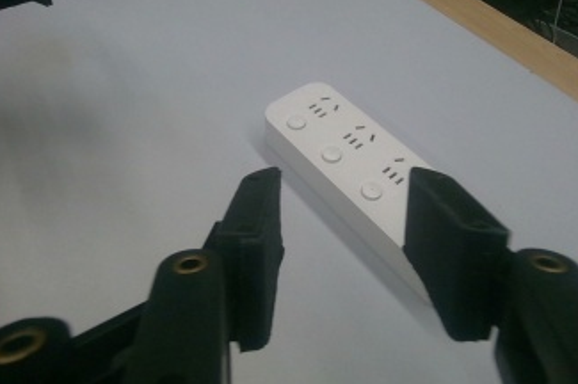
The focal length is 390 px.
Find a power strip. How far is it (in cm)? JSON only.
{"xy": [351, 160], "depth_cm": 28.3}
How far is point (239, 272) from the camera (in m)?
0.07
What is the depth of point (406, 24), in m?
0.45
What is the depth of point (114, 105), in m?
0.35
